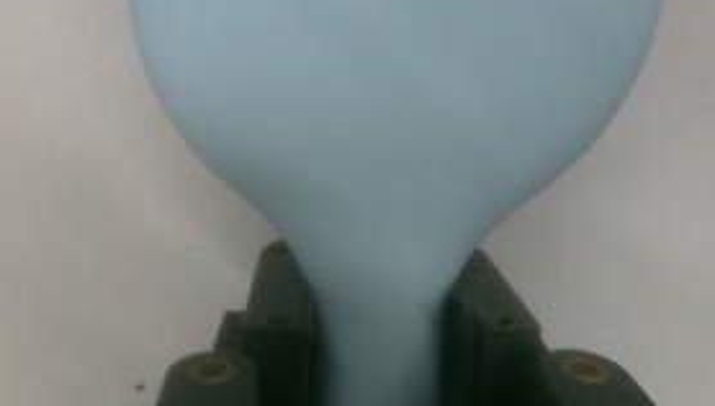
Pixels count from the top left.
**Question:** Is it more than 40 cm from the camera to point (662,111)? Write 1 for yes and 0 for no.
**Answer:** 0

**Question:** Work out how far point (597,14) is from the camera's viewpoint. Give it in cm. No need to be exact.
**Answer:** 8 cm

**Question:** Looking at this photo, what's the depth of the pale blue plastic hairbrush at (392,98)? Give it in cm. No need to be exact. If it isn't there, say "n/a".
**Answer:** 8 cm

